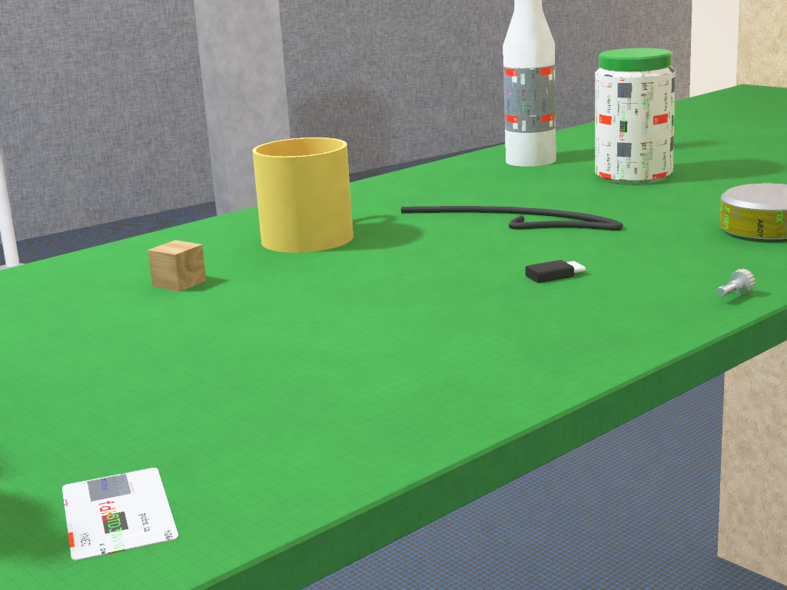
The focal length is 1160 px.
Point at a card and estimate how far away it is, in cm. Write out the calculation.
Pixel: (117, 514)
Opposite edges: (67, 523), (168, 503)
Span in pixels = √((168 - 67)² + (523 - 503)²) = 103 px
Actual span ≈ 5.4 cm
Distance from the camera = focal length × actual span / span in pixels = 1160 × 5.4 / 103 = 60.8 cm
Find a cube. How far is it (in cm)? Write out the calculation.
Pixel: (177, 265)
Opposite edges: (151, 269), (204, 262)
Span in pixels = √((204 - 151)² + (269 - 262)²) = 53 px
Actual span ≈ 4.6 cm
Distance from the camera = focal length × actual span / span in pixels = 1160 × 4.6 / 53 = 100.7 cm
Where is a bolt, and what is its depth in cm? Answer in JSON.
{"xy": [738, 283], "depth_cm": 89.2}
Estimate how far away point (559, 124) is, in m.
5.944
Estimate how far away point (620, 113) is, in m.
1.231
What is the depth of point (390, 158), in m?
5.401
